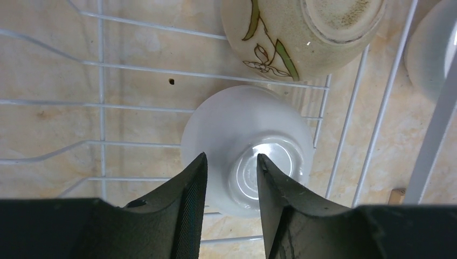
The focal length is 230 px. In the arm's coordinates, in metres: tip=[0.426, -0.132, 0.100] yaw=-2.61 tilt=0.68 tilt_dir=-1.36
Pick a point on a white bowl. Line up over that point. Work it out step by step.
White bowl: at (243, 124)
Spot straight below the gripper: (231, 158)
Error right in the picture: about 0.009 m
Error up in the picture: about 0.021 m
Picture right, in the arm's axes = (cos(yaw), sin(yaw)) = (cos(-2.61), sin(-2.61)) = (-0.862, -0.507)
Picture up, in the arm's axes = (-sin(yaw), cos(yaw)) = (0.507, -0.862)
Move = error right * picture right + error up * picture up = 0.009 * (-0.862, -0.507) + 0.021 * (0.507, -0.862) = (0.003, -0.023) m
Goal = tip + move = (0.426, -0.132) + (0.003, -0.023) = (0.429, -0.155) m
Distance to move = sqrt(0.003^2 + (-0.023)^2) = 0.023 m
Lined up before moving (within 0.02 m)? 0.023 >= 0.02, so no
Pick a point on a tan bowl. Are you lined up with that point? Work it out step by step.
Tan bowl: at (296, 38)
Spot straight below the gripper: (231, 158)
Error right in the picture: about 0.036 m
Error up in the picture: about 0.074 m
Picture right, in the arm's axes = (cos(yaw), sin(yaw)) = (cos(-2.61), sin(-2.61)) = (-0.862, -0.507)
Picture up, in the arm's axes = (-sin(yaw), cos(yaw)) = (0.507, -0.862)
Move = error right * picture right + error up * picture up = 0.036 * (-0.862, -0.507) + 0.074 * (0.507, -0.862) = (0.006, -0.082) m
Goal = tip + move = (0.426, -0.132) + (0.006, -0.082) = (0.432, -0.214) m
Distance to move = sqrt(0.006^2 + (-0.082)^2) = 0.082 m
Lined up (within 0.02 m)? 0.082 >= 0.02, so no
